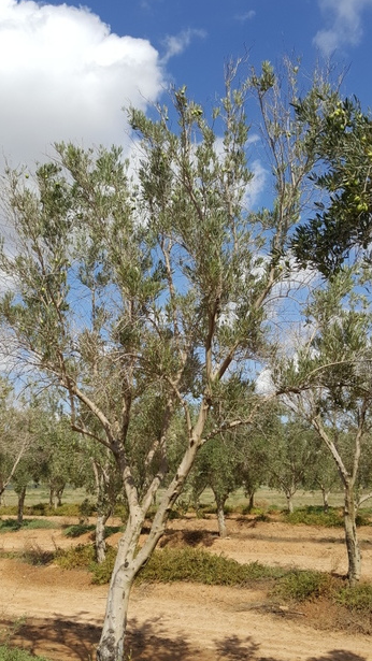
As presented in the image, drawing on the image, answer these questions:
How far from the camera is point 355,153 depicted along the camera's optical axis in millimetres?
5987

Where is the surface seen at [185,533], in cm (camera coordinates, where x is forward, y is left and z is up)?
(3246, 3, -1263)

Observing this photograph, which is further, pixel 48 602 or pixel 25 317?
pixel 48 602

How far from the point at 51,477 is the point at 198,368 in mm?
43371

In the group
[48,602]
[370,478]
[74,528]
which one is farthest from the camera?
[370,478]

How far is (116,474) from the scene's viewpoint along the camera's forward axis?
25840mm

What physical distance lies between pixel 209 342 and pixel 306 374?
166cm

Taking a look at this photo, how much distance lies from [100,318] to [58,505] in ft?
168

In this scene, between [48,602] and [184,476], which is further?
[48,602]

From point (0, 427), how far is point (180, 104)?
20590mm

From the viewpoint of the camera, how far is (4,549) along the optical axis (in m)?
28.0

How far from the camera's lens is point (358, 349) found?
26.3 feet

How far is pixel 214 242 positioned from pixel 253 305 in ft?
3.76

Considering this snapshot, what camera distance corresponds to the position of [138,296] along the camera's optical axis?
27.2ft

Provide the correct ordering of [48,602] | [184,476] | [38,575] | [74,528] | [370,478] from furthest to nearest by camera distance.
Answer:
1. [370,478]
2. [74,528]
3. [38,575]
4. [48,602]
5. [184,476]

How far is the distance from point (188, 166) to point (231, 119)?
3.60 ft

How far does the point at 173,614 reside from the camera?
1654 centimetres

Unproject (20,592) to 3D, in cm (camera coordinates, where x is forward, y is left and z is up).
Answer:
(1956, 628, -998)

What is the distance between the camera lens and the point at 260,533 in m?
35.7

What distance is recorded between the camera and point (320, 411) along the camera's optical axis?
1568 centimetres

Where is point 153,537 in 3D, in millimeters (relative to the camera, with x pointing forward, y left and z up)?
(8157, 512, -3247)

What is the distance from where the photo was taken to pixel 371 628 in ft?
46.9

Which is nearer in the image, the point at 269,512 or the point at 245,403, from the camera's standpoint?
the point at 245,403
